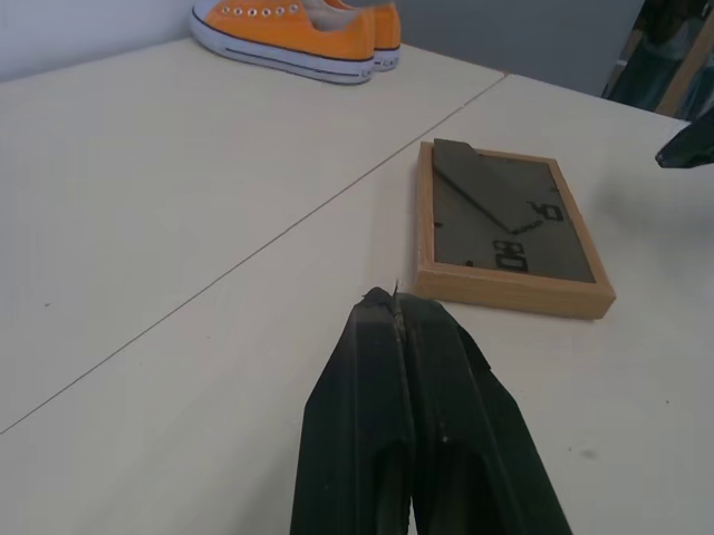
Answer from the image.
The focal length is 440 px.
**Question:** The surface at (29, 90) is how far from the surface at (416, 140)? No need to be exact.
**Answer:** Around 40 cm

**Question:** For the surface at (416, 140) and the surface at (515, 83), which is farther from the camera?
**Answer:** The surface at (515, 83)

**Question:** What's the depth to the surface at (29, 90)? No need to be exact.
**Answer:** Around 45 cm

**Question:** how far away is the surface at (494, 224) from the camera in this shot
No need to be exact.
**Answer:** Around 29 cm

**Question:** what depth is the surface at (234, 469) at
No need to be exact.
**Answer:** Around 19 cm

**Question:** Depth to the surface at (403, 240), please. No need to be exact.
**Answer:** Around 32 cm

